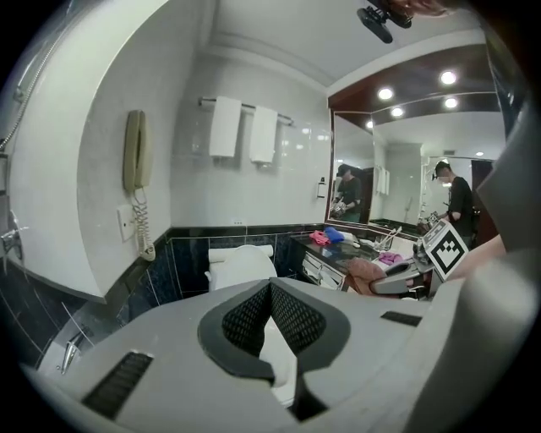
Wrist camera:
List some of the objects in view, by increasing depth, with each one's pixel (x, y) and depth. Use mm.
- brown cloth: [362, 272], 205 mm
- white towel: [224, 134], 578 mm
- white towel: [265, 122], 654 mm
- metal towel rail: [288, 121], 795 mm
- blue cloth: [334, 235], 857 mm
- pink cloth: [319, 238], 905 mm
- wall soap dispenser: [321, 187], 943 mm

